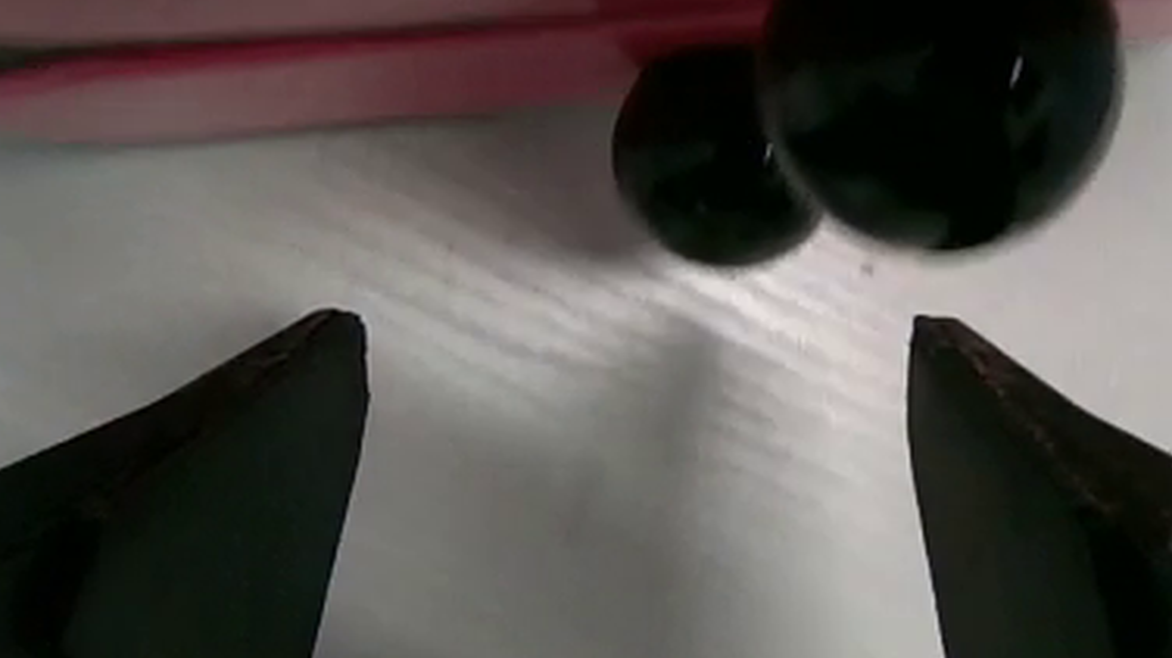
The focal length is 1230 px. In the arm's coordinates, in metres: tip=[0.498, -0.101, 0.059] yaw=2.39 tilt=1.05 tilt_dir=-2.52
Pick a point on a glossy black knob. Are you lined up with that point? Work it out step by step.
Glossy black knob: pixel (942, 45)
Going straight down, the gripper lands at: (555, 348)
Offset right in the picture ≈ 0.004 m
Offset up in the picture ≈ 0.020 m
Picture right, in the arm's axes = (cos(yaw), sin(yaw)) = (cos(2.39), sin(2.39)) = (-0.731, 0.683)
Picture up, in the arm's axes = (-sin(yaw), cos(yaw)) = (-0.683, -0.731)
Move = offset right * picture right + offset up * picture up = 0.004 * (-0.731, 0.683) + 0.020 * (-0.683, -0.731) = (-0.017, -0.012) m
New position = tip + move = (0.498, -0.101) + (-0.017, -0.012) = (0.481, -0.113) m
Length of the move = sqrt((-0.017)^2 + (-0.012)^2) = 0.021 m
Lined up (within 0.02 m)? 0.021 >= 0.02, so no
